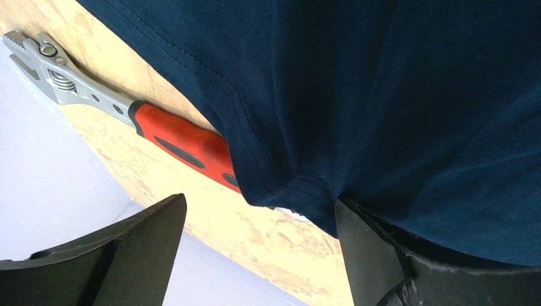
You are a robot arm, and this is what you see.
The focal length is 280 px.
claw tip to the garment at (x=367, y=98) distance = 81 millimeters
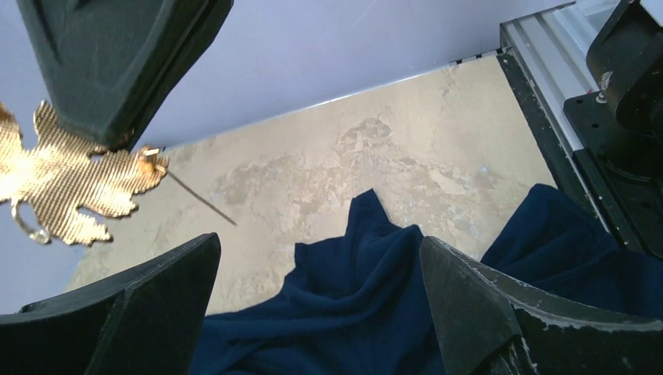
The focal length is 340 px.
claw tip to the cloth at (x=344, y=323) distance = 166 millimeters
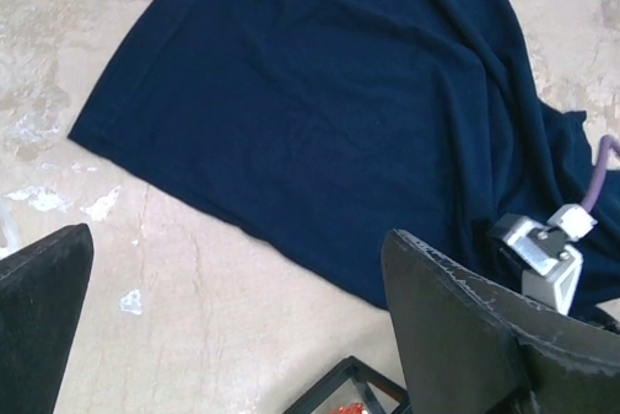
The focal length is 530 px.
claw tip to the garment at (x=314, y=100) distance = 315 millimeters
